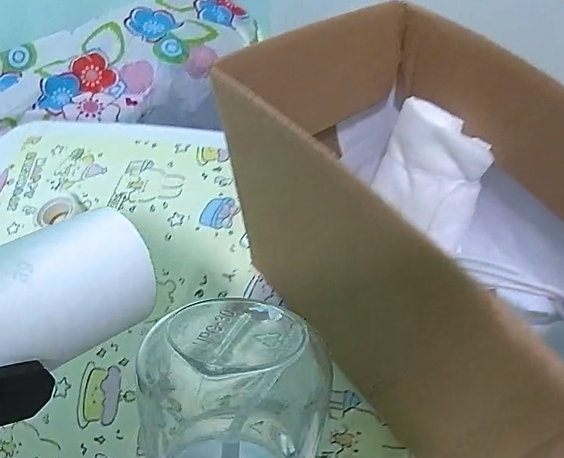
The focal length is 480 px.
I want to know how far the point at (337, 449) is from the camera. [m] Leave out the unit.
0.262
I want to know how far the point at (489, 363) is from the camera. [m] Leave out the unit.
0.145
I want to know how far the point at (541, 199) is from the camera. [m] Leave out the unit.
0.240
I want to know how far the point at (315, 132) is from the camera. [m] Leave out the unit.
0.285
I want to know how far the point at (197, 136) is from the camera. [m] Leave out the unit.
0.443
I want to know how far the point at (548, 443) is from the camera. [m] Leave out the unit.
0.134
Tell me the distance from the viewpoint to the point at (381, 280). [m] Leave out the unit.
0.184
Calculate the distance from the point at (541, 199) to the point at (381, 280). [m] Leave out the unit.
0.127
